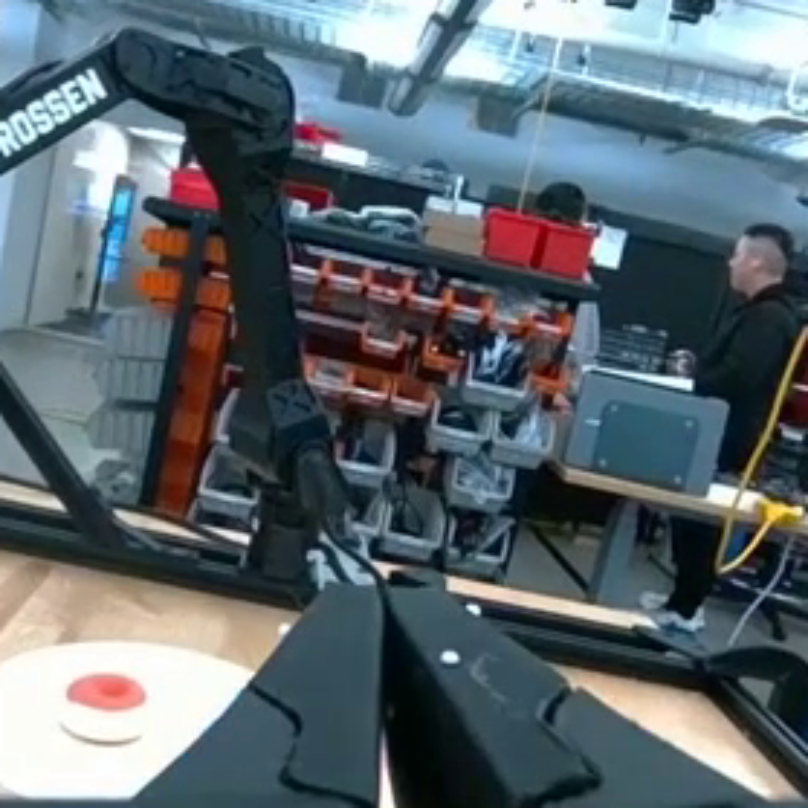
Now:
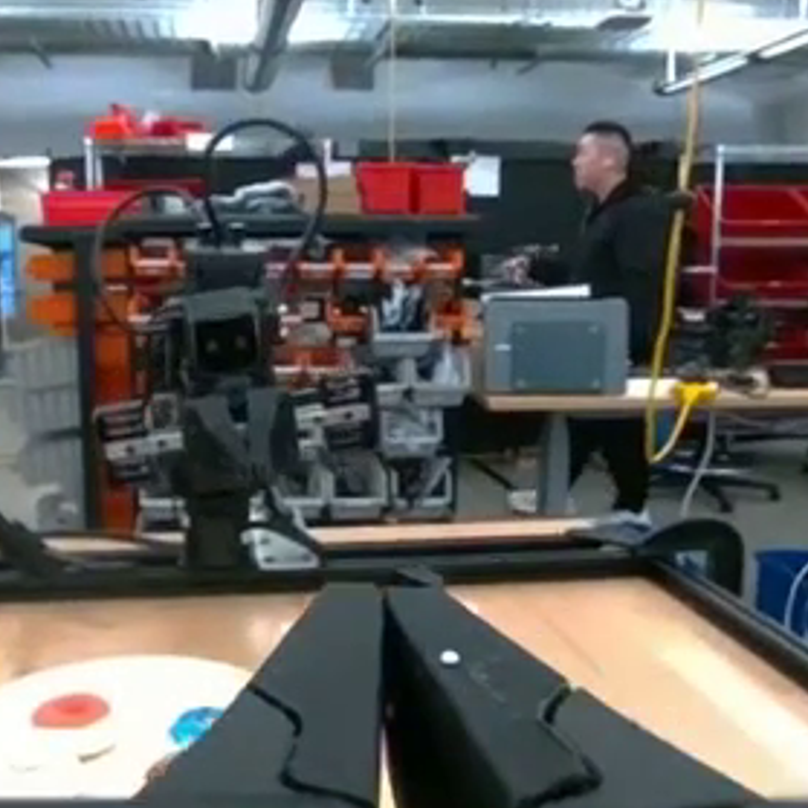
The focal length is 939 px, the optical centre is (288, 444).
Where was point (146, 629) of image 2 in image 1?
[193, 623]
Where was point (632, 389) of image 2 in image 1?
[714, 494]
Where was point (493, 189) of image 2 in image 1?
[614, 262]
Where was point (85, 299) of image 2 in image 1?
[190, 281]
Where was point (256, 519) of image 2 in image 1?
[324, 540]
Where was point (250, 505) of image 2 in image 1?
[322, 523]
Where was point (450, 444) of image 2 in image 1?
[515, 505]
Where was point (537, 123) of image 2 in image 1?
[671, 205]
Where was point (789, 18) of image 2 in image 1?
out of view
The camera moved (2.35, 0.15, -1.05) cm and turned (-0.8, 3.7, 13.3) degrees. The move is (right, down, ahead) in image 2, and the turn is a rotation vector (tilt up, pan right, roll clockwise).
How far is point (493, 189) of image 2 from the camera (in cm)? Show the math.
Same point in image 1: (614, 262)
Lens distortion: small
Corrected for the turn = (614, 262) rotated by (0.8, -3.7, -13.3) degrees = (498, 190)
Disparity in x = 498 - 493 = 5 px, too small to triangulate
Estimated depth ≈ 443.4 cm
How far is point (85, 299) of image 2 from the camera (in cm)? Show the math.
Same point in image 1: (190, 281)
Lens distortion: small
Corrected for the turn = (190, 281) rotated by (0.8, -3.7, -13.3) degrees = (91, 300)
Disparity in x = 91 - 85 = 6 px, too small to triangulate
Estimated depth ≈ 259.2 cm
